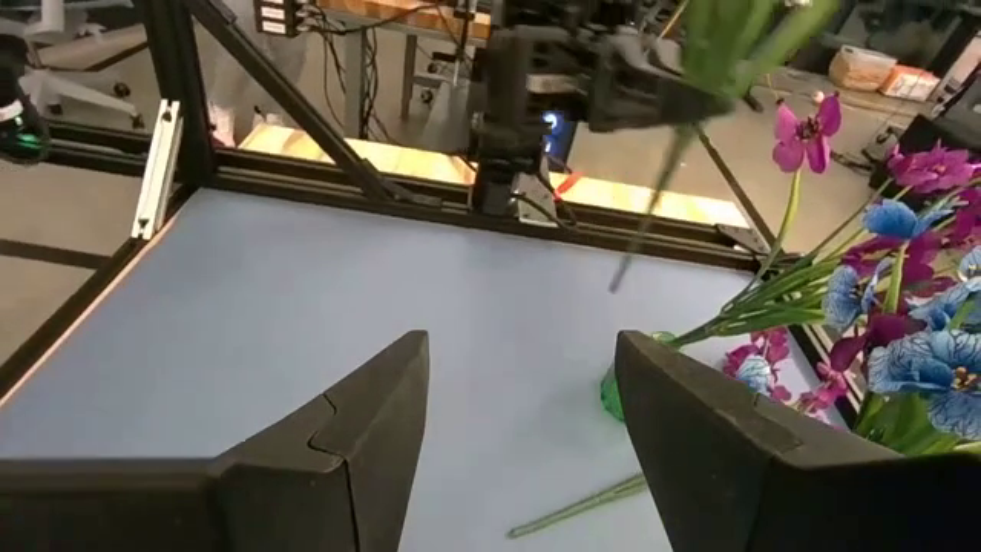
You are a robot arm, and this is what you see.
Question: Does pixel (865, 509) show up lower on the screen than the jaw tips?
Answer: yes

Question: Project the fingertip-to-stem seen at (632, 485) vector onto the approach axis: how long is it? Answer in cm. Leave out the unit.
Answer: 21.1

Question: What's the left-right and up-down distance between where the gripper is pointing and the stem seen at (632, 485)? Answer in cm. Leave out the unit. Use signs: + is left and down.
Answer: [-10.3, 24.2]

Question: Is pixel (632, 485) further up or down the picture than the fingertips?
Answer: down

